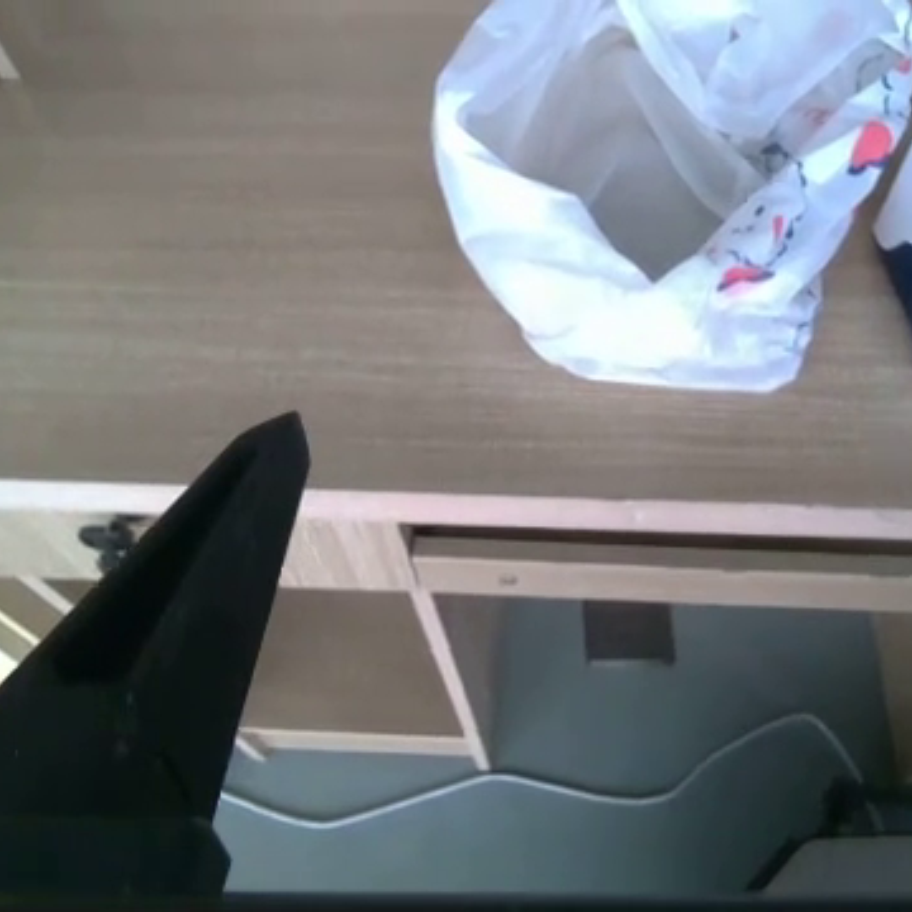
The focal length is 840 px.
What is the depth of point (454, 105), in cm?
40.3
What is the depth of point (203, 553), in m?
0.10
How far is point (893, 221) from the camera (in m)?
0.45
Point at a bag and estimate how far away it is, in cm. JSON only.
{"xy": [665, 135], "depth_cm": 51.9}
